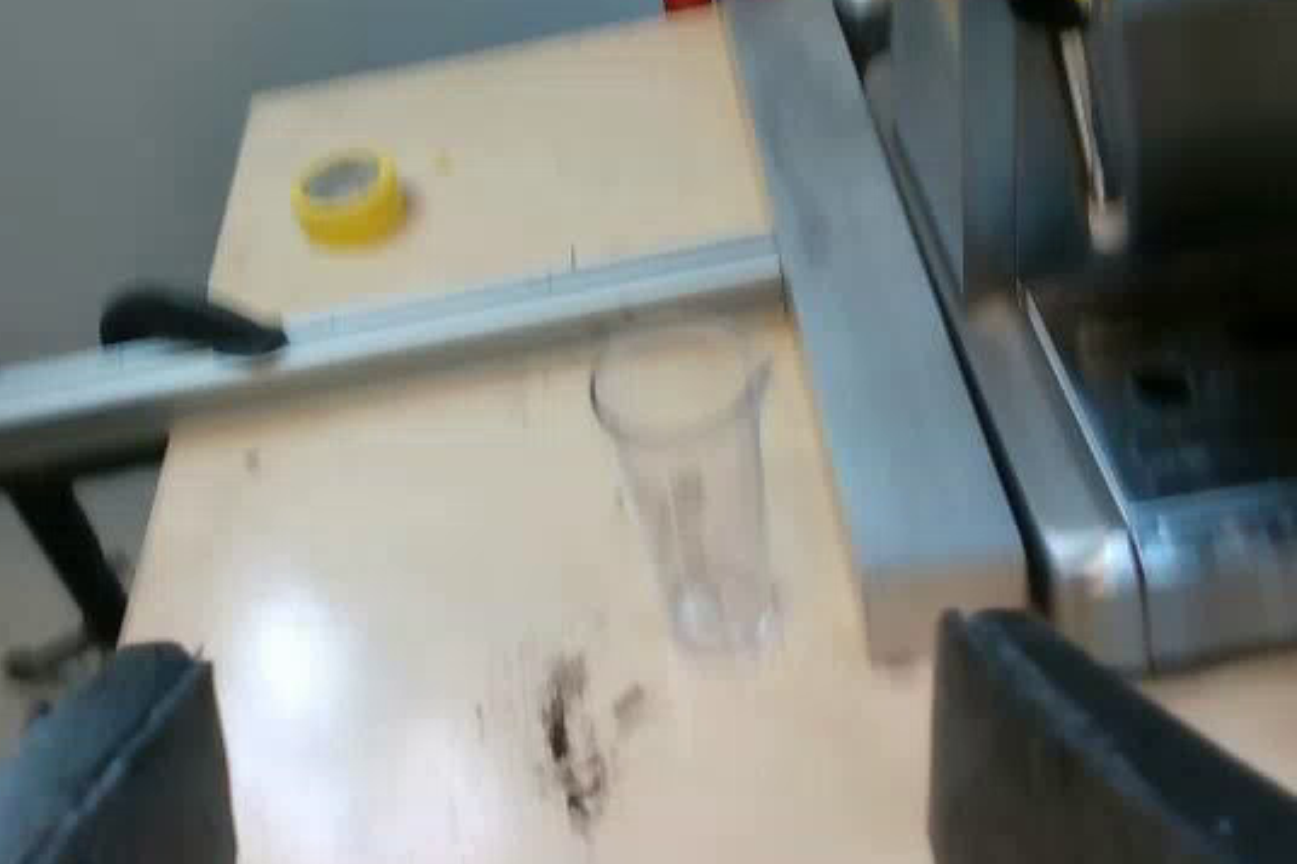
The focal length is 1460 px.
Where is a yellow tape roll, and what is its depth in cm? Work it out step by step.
Pixel: (347, 199)
Endpoints: (294, 198), (402, 198)
Span in pixels = 402 - 294 = 108 px
Physical span ≈ 5.4 cm
Depth = focal length × physical span / span in pixels = 1460 × 5.4 / 108 = 73.0 cm
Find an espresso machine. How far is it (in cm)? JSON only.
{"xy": [1085, 85], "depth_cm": 47.3}
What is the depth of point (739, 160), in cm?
71.5
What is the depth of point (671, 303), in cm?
62.3
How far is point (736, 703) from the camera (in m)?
0.495
